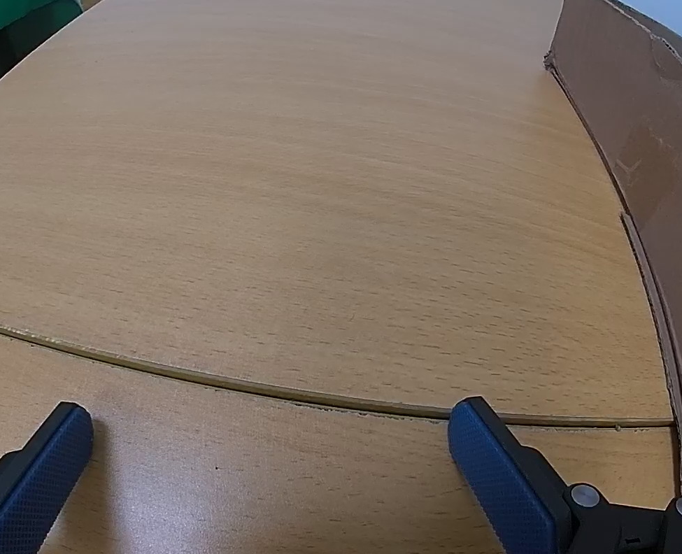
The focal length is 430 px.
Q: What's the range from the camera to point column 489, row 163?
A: About 0.193 metres.
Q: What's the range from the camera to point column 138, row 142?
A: About 0.178 metres.
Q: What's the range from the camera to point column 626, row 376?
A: About 0.131 metres.
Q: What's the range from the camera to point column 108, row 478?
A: About 0.094 metres.
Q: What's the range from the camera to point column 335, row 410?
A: About 0.116 metres.
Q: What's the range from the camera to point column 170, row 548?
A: About 0.086 metres.
